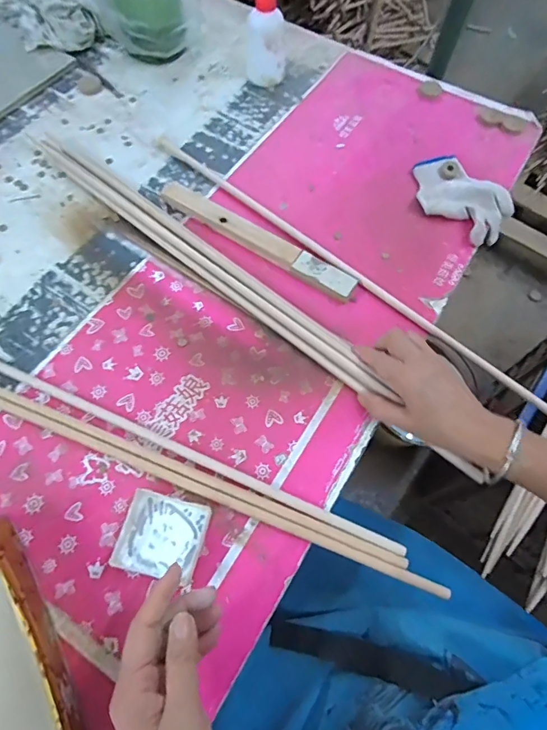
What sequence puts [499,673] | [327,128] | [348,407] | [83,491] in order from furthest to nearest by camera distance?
[327,128] → [348,407] → [83,491] → [499,673]

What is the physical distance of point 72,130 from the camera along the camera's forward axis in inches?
25.60

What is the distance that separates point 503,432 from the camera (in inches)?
15.89

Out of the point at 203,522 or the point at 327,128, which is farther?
the point at 327,128

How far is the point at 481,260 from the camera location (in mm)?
1368

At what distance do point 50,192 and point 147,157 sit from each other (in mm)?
143

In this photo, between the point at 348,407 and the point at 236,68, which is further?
the point at 236,68

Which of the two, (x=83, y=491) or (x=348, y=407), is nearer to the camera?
(x=83, y=491)

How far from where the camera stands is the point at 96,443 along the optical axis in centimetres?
46.0

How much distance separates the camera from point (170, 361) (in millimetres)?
506

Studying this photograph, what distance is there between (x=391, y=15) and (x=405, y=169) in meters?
1.175

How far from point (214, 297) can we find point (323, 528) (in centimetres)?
29.6

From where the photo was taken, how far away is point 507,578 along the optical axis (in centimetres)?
100.7

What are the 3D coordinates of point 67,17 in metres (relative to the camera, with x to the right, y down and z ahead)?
(-0.333, -0.562, 0.708)

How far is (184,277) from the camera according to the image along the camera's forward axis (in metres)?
0.555

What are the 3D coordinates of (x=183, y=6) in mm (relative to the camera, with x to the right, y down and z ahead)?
(-142, -567, 694)

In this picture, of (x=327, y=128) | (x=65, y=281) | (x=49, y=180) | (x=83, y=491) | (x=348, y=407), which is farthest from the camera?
(x=327, y=128)

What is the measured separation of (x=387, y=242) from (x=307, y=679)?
51.7 cm

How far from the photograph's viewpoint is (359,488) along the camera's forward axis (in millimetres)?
1090

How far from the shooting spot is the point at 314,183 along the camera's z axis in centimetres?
62.8

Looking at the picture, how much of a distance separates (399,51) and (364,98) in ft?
3.873

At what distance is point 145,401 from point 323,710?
34.7 centimetres

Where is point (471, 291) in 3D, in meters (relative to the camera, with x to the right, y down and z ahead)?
(0.590, -0.219, 1.305)
